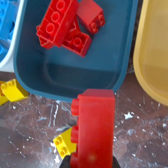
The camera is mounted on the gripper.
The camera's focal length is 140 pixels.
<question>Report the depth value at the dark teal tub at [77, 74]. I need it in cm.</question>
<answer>Close to 24.4 centimetres.</answer>
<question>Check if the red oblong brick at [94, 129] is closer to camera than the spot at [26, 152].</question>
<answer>yes</answer>
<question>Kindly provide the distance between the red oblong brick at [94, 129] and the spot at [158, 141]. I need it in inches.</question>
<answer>approx 6.8 inches</answer>
